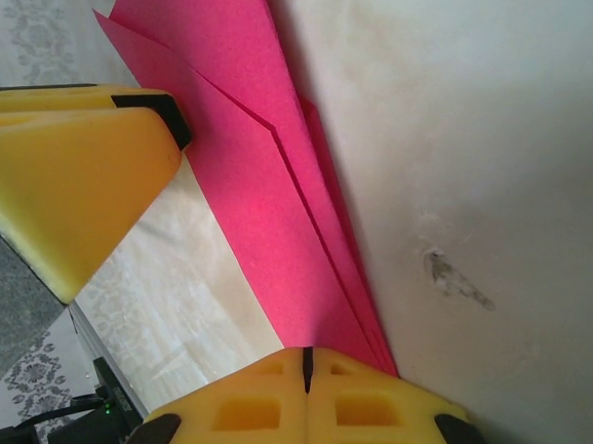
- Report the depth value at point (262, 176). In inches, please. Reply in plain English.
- Point (262, 176) has a depth from the camera of 4 inches.
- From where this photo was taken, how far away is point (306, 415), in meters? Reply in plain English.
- From the viewpoint of this photo, point (306, 415) is 0.06 meters away.
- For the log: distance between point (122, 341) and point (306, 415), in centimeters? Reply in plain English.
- Straight-line distance, point (122, 341) to point (306, 415): 29 centimeters.
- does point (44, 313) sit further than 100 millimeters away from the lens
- no
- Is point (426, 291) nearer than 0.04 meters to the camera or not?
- no
